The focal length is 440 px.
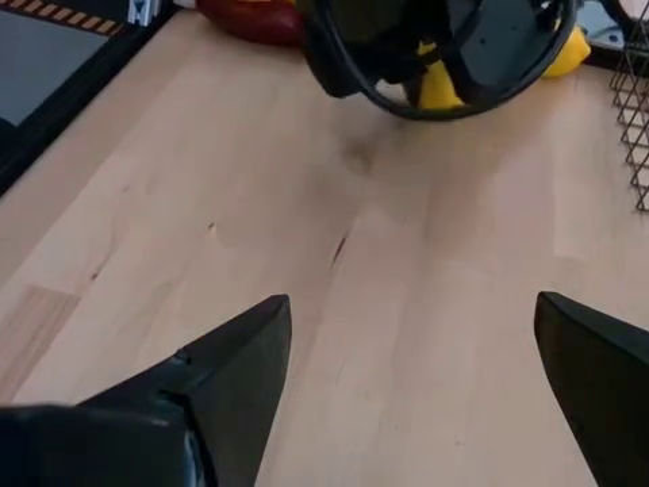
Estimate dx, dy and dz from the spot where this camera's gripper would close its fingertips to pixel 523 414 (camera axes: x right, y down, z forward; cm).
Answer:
(9.0, 7.7, 12.6)

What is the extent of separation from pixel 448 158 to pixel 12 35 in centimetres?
171.4

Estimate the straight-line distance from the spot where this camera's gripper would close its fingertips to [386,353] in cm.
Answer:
15.4

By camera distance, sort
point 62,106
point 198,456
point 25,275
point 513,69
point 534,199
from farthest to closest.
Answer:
point 62,106 > point 534,199 > point 25,275 > point 513,69 > point 198,456

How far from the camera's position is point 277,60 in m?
0.410

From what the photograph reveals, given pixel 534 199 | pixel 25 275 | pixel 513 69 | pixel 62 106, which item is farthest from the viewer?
pixel 62 106

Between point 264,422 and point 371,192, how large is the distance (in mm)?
247

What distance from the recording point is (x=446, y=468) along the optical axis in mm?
219

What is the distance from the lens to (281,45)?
0.421 meters

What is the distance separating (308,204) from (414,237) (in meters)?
0.078

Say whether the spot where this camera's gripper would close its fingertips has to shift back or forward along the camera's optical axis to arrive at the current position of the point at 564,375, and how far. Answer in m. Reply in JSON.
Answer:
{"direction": "back", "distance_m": 0.021}

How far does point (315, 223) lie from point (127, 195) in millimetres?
133

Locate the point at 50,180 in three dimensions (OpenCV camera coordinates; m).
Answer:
(-0.191, -0.044, 0.326)

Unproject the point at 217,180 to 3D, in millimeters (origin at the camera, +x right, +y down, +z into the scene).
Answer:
(-77, -46, 327)

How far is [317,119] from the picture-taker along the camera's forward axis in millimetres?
366

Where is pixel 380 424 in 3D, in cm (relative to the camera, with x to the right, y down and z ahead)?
(3.1, 9.7, 23.2)

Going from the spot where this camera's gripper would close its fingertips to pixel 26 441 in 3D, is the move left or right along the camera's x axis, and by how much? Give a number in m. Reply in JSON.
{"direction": "left", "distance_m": 0.046}

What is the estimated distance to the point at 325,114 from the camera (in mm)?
370

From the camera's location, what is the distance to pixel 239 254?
0.956 ft

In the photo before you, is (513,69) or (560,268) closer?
(513,69)

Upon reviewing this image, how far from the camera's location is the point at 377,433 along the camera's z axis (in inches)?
9.03

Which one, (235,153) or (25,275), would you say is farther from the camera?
(235,153)

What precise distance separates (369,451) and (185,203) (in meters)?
0.201

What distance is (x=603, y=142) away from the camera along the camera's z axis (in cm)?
35.7

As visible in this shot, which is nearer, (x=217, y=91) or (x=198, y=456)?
(x=198, y=456)

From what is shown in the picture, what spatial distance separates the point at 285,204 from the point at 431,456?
0.186 metres

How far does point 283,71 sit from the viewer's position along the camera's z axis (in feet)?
1.317
